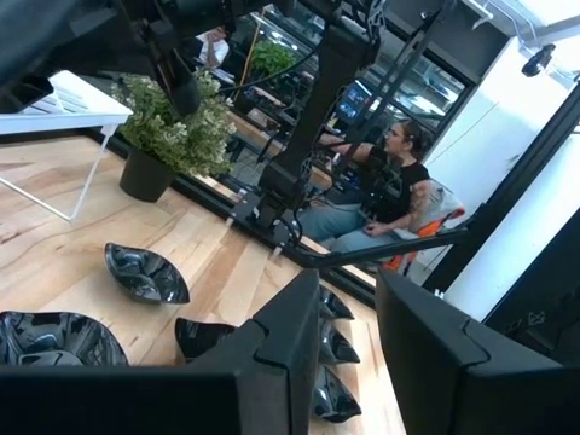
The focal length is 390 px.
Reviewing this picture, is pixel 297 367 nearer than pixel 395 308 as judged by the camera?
Yes

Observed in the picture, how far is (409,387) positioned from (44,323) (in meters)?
0.321

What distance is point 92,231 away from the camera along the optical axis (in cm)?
50.1

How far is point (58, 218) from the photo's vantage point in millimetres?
485

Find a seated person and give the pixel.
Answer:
[390, 170]

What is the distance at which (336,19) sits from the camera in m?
0.557

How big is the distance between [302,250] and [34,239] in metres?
0.463

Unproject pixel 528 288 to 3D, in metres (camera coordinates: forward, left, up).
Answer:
(2.596, -1.657, -0.490)

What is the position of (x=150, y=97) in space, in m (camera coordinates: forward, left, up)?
(0.554, 0.192, 0.166)

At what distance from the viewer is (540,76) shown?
136.44 inches

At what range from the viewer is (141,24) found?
0.320m

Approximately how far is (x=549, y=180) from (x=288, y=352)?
13.346 ft

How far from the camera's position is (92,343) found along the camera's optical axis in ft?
1.042

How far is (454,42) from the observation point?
12.155 feet

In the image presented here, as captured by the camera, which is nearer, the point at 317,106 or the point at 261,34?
the point at 317,106

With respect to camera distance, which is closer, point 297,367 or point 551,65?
point 297,367

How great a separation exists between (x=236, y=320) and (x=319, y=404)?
5.84 inches

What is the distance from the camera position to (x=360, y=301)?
0.779 meters
